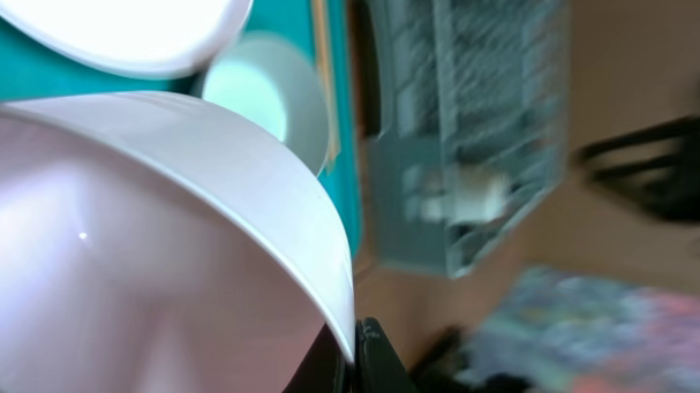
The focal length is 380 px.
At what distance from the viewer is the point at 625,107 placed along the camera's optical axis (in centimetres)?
76.6

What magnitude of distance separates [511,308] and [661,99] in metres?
0.60

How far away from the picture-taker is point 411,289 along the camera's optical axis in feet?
1.78

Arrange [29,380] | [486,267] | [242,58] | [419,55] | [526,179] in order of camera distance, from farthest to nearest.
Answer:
1. [486,267]
2. [526,179]
3. [419,55]
4. [242,58]
5. [29,380]

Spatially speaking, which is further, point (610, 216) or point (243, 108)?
point (610, 216)

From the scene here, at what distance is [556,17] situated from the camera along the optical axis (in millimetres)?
711

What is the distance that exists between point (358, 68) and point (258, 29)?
13.4 cm

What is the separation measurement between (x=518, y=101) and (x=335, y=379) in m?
0.76

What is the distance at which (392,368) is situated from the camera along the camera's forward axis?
66 mm

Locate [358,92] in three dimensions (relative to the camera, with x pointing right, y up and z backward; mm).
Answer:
(9, 115, -419)

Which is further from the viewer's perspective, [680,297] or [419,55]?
[680,297]

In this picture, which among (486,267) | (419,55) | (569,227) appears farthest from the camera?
(569,227)

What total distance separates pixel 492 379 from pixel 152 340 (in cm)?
47.7

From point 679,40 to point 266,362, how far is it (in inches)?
36.63

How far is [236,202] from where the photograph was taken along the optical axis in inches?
2.85

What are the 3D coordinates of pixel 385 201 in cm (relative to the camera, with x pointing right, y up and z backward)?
(4.2, -0.6, -44.4)

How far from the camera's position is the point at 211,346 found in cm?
14.3

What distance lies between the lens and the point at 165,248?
0.15 metres

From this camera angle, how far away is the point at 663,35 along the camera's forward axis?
27.99 inches

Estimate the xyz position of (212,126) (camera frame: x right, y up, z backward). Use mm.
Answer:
(-34, 17, -93)

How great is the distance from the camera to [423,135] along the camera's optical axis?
0.40 meters

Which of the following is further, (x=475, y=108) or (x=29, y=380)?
(x=475, y=108)

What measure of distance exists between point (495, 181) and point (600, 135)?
55.0 centimetres
